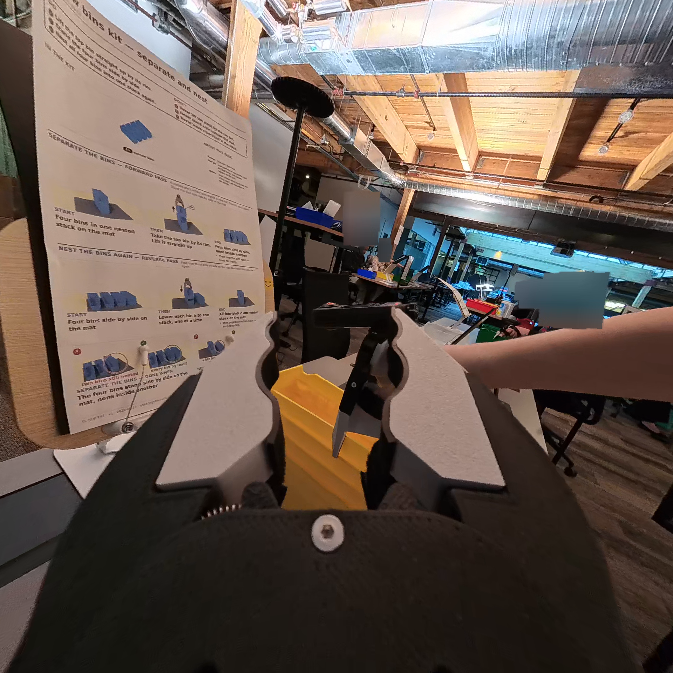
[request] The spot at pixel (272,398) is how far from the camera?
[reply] 8.4 cm
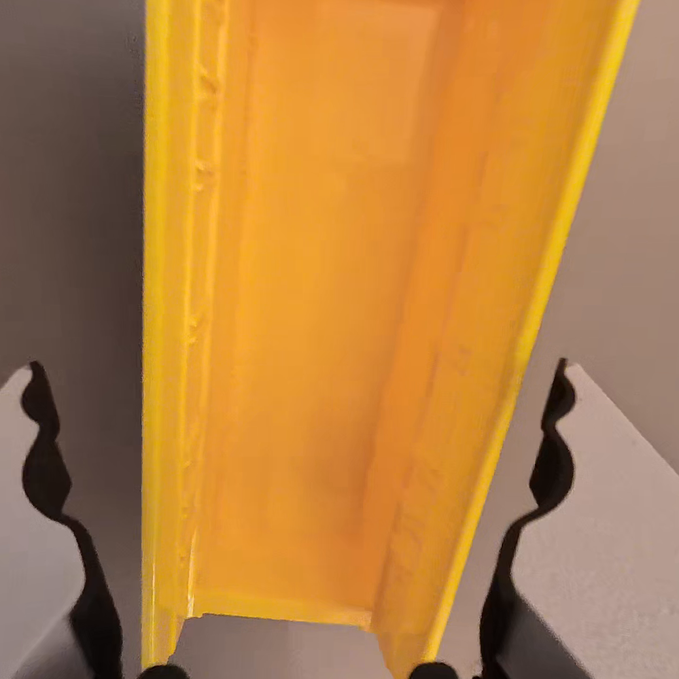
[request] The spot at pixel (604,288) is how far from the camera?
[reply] 33.8 cm
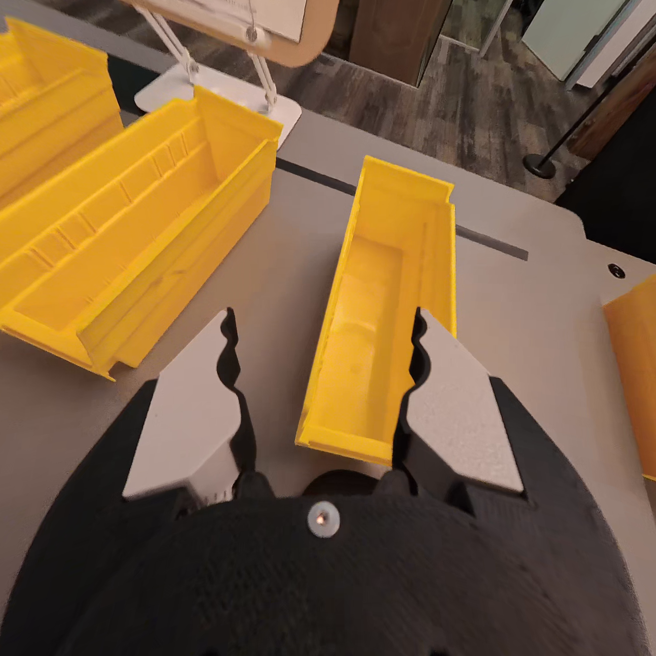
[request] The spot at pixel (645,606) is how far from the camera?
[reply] 25.8 cm
